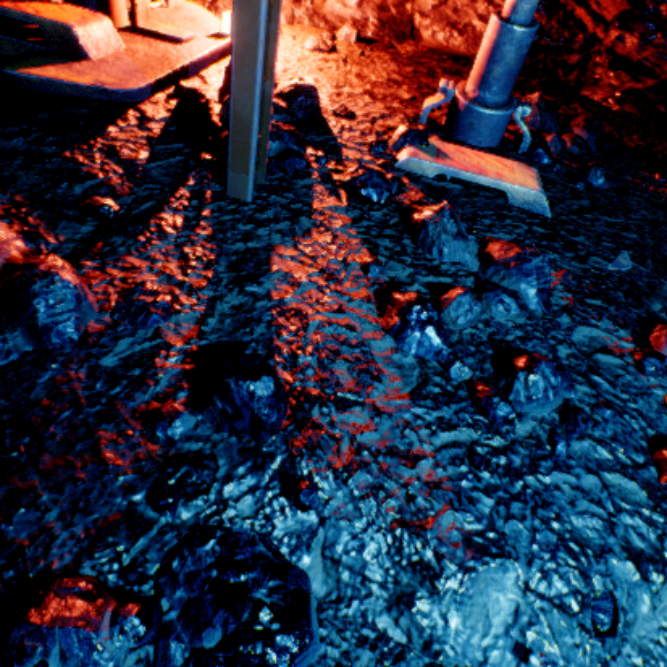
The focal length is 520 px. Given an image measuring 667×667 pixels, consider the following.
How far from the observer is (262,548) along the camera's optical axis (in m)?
1.32

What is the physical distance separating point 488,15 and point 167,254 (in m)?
4.28

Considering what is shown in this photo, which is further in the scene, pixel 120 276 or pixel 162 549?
pixel 120 276

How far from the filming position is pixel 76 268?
5.89 ft

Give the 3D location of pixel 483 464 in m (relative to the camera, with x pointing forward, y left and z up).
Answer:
(1.52, -0.43, -0.36)

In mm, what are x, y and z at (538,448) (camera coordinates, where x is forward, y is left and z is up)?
(1643, -633, -342)

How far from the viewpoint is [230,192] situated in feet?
7.15

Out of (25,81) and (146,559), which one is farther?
(25,81)

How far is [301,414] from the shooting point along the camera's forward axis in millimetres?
1543

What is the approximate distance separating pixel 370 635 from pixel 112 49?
3069 millimetres

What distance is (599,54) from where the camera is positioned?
14.5ft

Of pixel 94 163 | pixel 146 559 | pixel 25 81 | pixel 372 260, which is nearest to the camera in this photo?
pixel 146 559

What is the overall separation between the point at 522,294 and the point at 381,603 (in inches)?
51.1

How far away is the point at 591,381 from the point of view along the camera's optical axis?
6.22 feet

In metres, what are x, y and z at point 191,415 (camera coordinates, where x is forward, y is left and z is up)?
(1.44, 0.38, -0.21)

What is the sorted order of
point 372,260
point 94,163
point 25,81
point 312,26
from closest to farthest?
point 372,260
point 94,163
point 25,81
point 312,26

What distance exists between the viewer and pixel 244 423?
4.71 ft

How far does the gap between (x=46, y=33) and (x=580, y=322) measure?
3024 mm

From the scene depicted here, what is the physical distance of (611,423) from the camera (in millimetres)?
1780

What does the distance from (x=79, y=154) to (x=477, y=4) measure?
408 cm

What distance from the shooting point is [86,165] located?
7.00 ft

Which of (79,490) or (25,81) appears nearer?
(79,490)

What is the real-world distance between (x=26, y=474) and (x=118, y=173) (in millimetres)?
1322
